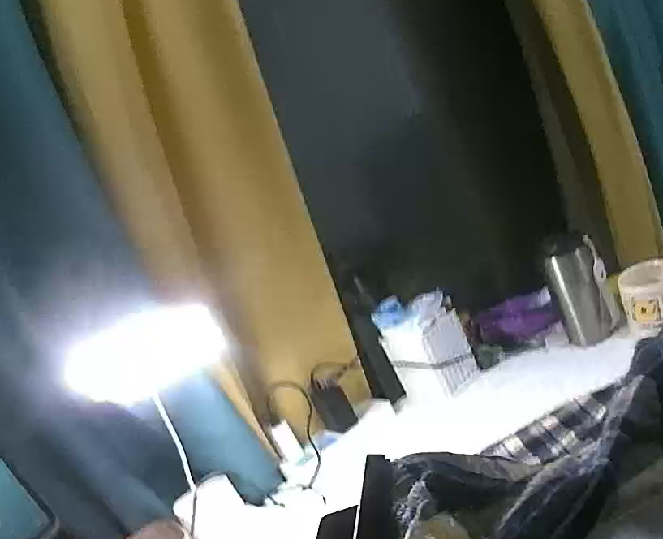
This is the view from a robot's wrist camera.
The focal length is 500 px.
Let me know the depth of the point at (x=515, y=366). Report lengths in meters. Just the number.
0.696
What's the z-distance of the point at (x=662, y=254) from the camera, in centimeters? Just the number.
87.7
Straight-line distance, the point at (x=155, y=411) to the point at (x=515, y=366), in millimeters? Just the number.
514
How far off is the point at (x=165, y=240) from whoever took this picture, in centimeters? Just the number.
54.6
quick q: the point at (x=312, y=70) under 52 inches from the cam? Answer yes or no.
Yes
